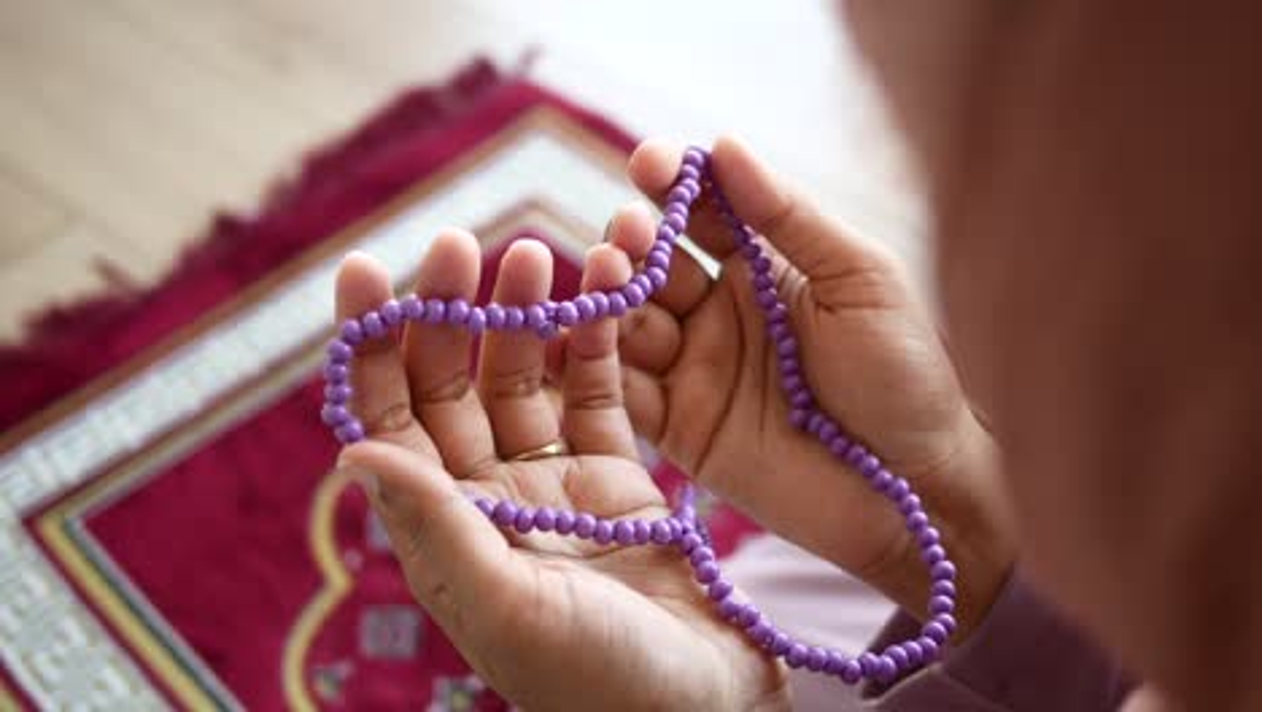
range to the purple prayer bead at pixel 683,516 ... 554 millimeters
